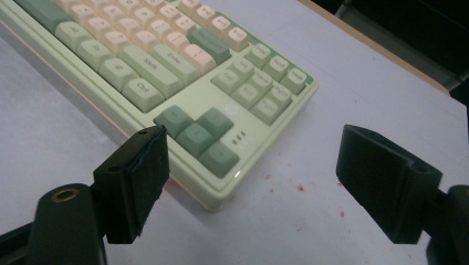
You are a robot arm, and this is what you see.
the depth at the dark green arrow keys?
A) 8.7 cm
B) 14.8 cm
B) 14.8 cm
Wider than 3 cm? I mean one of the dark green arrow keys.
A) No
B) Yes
A) No
